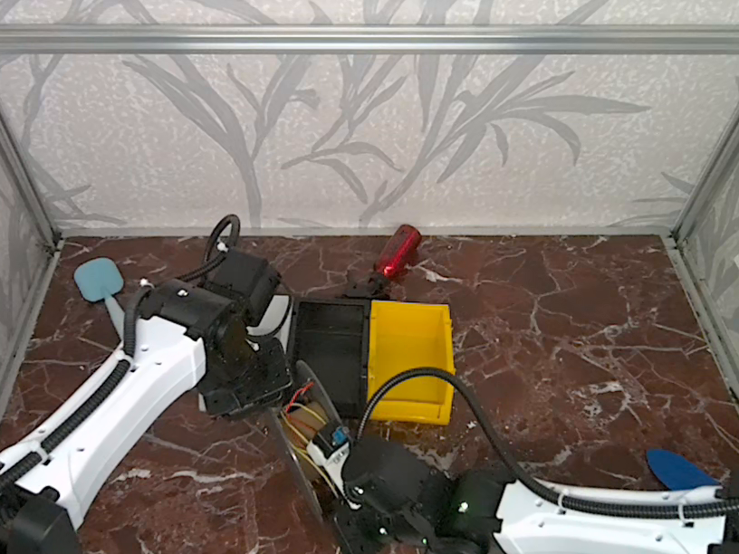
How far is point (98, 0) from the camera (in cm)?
94.2
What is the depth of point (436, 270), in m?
1.19
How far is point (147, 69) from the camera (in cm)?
101.9
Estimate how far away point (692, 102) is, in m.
1.08
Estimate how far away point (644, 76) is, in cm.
104.4
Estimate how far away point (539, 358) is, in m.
1.07
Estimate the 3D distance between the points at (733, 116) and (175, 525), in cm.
106.4
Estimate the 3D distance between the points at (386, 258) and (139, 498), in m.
0.56
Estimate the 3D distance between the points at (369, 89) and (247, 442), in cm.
57.6
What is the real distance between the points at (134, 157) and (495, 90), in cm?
61.7
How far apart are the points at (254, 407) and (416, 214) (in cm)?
62.7
